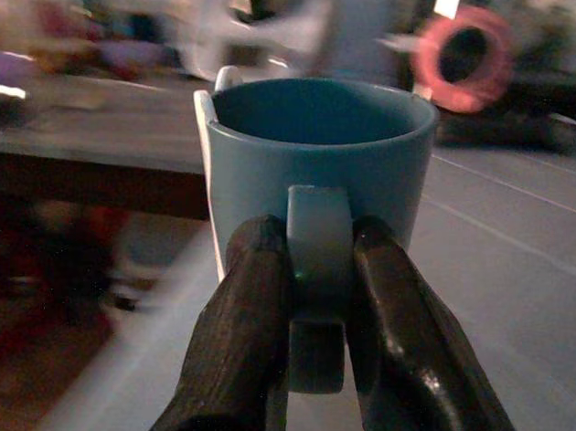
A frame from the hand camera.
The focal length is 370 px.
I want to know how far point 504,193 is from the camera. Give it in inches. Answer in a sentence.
The camera sees point 504,193 at a depth of 12.0 inches.
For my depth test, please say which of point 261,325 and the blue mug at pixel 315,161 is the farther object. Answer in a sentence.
Of point 261,325 and the blue mug at pixel 315,161, the camera is farther from the blue mug at pixel 315,161.
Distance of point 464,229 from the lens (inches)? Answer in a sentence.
The distance between the lens and point 464,229 is 10.0 inches.
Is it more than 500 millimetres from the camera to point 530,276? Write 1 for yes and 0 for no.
0
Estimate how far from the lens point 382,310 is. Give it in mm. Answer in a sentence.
The camera sees point 382,310 at a depth of 63 millimetres.
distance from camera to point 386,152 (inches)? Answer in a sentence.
Point 386,152 lies at roughly 3.5 inches from the camera.
